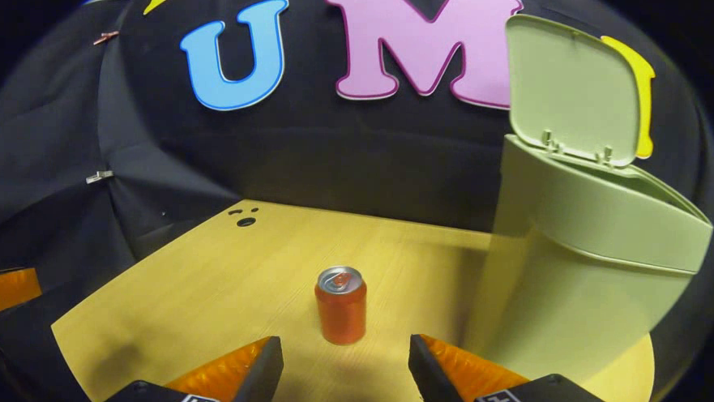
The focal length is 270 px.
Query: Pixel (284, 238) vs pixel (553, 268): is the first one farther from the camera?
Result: Yes.
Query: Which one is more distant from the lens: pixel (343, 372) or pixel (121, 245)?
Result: Farther: pixel (121, 245)
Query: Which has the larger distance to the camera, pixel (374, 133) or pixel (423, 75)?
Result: It would be pixel (374, 133).
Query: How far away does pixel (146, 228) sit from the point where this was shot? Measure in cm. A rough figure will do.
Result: I'd estimate 74 centimeters.
